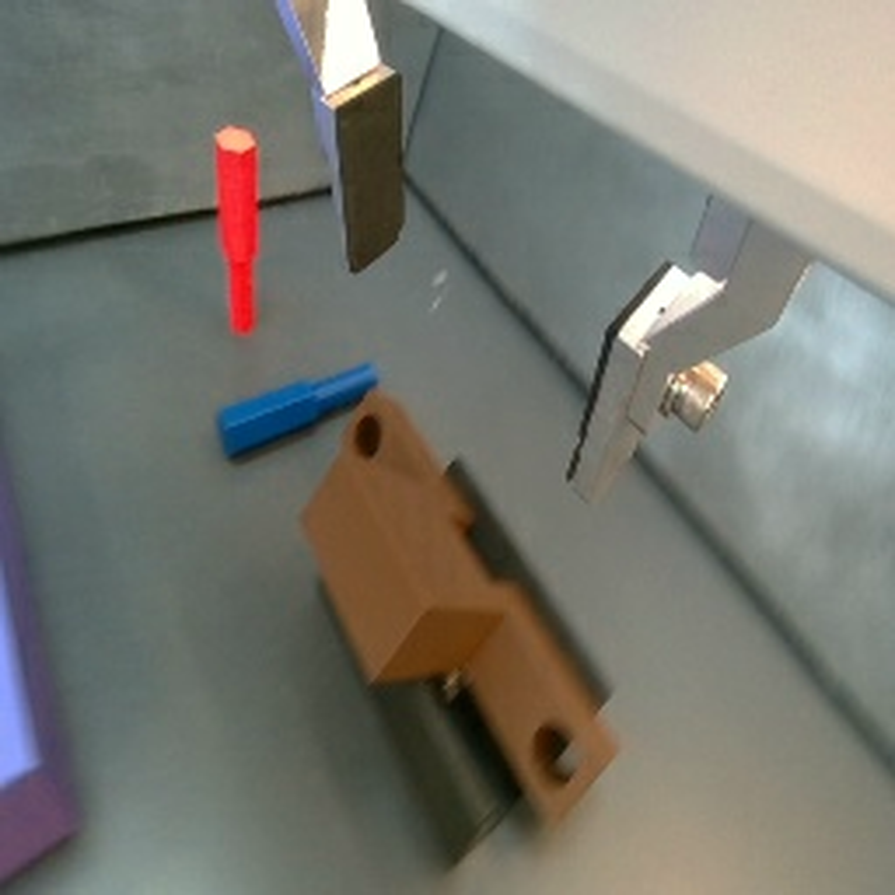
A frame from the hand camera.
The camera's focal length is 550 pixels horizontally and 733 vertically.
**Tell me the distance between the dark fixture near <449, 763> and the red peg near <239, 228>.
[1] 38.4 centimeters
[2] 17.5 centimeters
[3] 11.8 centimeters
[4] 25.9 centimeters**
4

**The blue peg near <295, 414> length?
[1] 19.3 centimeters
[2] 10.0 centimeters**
2

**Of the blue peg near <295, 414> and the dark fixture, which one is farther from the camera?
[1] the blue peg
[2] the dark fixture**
1

